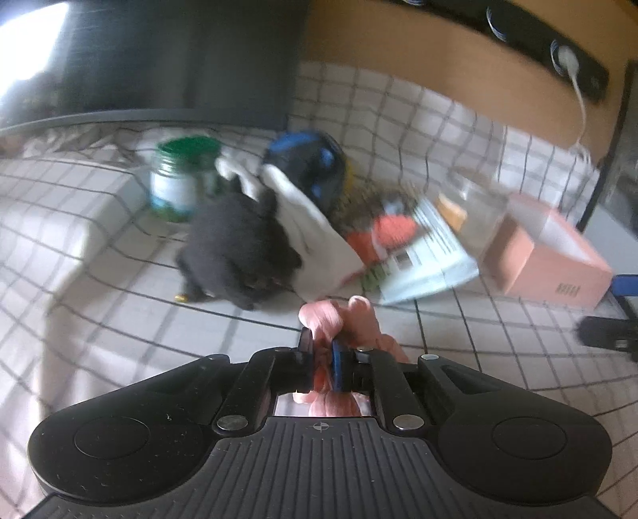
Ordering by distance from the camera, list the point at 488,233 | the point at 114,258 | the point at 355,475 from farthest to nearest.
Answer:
the point at 488,233, the point at 114,258, the point at 355,475

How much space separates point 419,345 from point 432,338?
0.050 feet

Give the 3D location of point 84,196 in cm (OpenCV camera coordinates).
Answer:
(-24.4, -6.9, 23.1)

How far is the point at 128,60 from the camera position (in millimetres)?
264

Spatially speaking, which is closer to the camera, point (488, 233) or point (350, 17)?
point (488, 233)

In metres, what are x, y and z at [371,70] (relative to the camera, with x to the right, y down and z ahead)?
(0.076, -0.286, 0.373)

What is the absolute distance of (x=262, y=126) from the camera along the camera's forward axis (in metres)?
0.308

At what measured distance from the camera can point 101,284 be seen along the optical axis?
20.1 cm

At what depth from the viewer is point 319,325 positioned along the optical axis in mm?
136

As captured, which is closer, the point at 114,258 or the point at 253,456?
the point at 253,456

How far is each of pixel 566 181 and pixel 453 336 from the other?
0.421m

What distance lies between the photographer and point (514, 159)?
41.6 centimetres

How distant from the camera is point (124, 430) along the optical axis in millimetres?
48

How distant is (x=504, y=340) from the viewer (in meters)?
0.231

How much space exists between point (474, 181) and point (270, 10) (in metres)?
0.284

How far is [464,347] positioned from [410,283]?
2.82 inches

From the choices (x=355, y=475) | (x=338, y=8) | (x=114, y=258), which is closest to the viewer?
(x=355, y=475)

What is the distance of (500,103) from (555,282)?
306 millimetres

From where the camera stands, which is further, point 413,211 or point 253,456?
point 413,211

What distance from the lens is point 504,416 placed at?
0.054m

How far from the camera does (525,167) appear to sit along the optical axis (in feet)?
1.354

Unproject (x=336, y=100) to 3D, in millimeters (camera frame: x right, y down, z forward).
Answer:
(24, -243, 398)

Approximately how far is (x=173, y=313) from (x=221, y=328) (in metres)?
0.040
